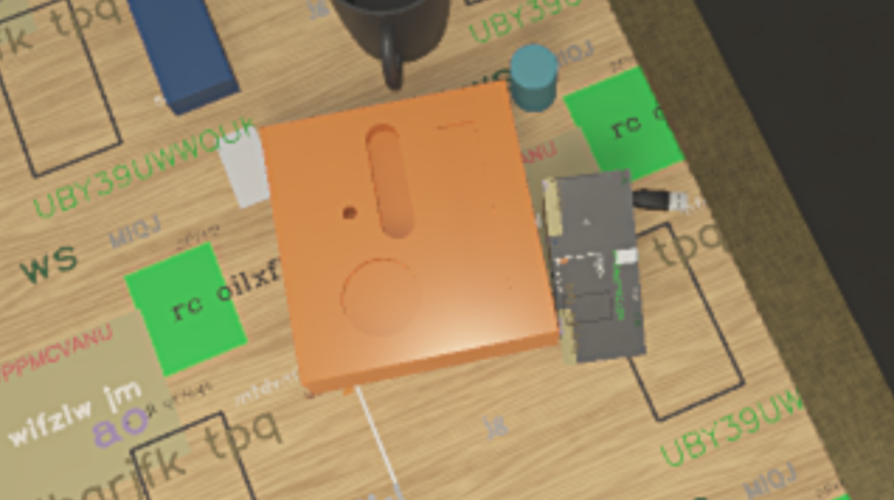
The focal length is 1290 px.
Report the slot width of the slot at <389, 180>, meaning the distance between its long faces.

2 centimetres

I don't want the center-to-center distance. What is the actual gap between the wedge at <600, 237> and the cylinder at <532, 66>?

7 centimetres

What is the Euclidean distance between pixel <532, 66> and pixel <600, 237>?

12 centimetres

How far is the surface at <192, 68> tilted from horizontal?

0 deg

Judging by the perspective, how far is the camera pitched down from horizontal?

76 deg

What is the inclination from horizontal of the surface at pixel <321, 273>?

0 deg

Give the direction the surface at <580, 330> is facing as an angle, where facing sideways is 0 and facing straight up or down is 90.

56 deg

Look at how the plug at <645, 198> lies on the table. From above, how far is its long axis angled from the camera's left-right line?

5 deg

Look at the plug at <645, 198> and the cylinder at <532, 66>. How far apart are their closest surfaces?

8 centimetres

